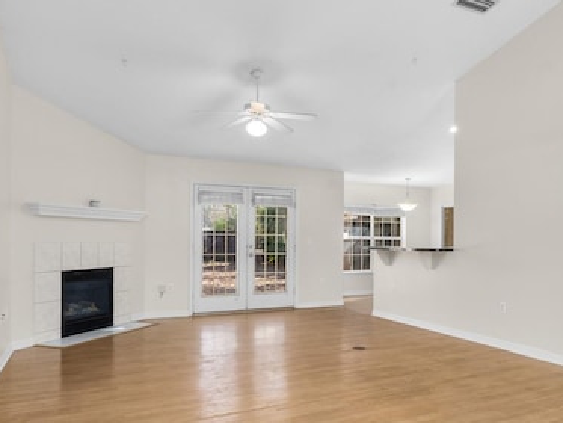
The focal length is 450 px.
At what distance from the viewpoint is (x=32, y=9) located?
4060mm

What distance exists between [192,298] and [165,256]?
808 millimetres

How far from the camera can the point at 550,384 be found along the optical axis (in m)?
3.33

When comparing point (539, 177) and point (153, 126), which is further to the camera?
point (153, 126)

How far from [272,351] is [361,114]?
11.0 feet

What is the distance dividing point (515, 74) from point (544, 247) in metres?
1.85

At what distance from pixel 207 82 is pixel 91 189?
2.15 meters

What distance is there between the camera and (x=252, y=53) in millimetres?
4681

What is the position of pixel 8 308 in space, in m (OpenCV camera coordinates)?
(-2.78, 1.02, 4.94)

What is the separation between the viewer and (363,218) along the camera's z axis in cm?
993

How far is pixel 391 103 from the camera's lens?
5.93m

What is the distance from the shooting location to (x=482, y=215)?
4954mm

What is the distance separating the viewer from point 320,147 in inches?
284

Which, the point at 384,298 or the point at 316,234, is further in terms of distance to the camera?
the point at 316,234

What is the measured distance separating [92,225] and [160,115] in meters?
1.66

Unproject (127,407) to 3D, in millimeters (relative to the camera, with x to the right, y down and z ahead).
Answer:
(-1060, 1371, 3188)

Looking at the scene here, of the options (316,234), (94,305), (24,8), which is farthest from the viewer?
(316,234)

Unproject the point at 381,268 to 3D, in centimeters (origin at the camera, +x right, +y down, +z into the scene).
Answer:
(160, 91, 701)

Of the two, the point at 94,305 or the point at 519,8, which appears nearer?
the point at 519,8

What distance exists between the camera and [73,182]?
5.84m

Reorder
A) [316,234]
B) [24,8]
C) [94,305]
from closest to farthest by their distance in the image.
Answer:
[24,8] → [94,305] → [316,234]

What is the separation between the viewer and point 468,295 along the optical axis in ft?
16.6

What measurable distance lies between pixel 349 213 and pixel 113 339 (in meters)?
5.69
